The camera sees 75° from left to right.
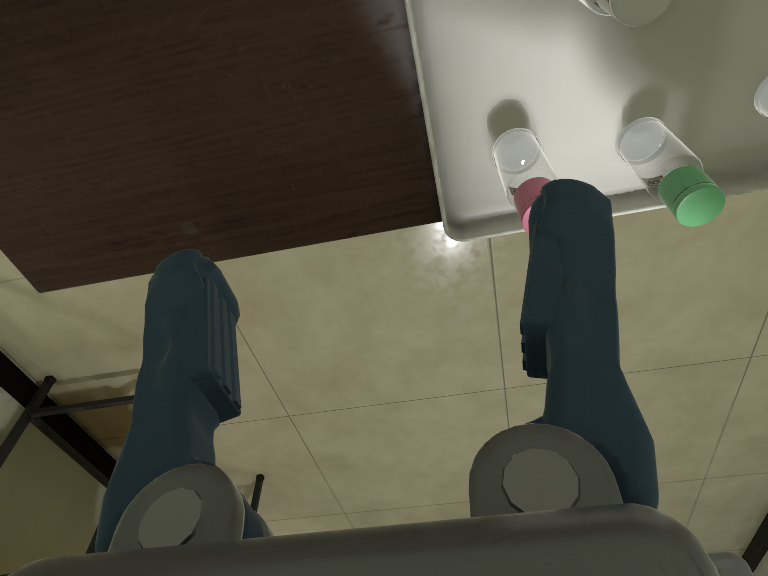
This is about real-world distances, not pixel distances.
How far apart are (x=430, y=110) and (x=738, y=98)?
190 mm

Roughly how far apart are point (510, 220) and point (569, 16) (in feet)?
0.434

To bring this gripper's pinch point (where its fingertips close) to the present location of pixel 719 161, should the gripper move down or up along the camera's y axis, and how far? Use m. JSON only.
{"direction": "up", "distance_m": 0.076}

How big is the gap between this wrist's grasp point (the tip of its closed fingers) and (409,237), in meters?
1.243

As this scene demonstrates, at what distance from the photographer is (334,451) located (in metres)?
2.047

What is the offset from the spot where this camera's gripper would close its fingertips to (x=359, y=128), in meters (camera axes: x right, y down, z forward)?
(-0.013, -0.095, 0.207)

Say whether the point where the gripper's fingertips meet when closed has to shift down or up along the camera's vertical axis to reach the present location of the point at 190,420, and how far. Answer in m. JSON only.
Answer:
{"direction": "down", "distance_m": 0.032}

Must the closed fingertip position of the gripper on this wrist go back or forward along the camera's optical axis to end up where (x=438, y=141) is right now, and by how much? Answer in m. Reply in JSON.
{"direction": "forward", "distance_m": 0.208}

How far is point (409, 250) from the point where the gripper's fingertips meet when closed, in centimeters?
126.8

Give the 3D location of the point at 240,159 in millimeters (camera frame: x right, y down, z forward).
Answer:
(-98, -88, 345)

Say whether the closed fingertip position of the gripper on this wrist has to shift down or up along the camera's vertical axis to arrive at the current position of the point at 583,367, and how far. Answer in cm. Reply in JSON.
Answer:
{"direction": "down", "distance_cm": 2.1}

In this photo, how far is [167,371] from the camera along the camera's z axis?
0.095m

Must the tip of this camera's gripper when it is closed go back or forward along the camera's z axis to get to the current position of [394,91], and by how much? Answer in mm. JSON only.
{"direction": "forward", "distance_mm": 191}

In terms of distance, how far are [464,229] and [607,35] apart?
5.77 inches

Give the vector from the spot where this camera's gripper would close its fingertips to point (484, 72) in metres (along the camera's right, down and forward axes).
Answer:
(0.063, -0.121, 0.180)

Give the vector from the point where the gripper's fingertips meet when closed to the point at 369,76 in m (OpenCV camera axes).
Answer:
(-0.006, -0.120, 0.185)

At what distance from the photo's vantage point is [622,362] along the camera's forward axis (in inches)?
66.13

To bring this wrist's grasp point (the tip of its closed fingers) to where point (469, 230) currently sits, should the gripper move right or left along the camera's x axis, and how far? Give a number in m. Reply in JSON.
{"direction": "right", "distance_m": 0.065}

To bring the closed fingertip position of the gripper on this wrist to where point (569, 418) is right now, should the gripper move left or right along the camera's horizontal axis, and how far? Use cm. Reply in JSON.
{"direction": "right", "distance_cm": 2.8}

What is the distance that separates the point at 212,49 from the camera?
0.299 m
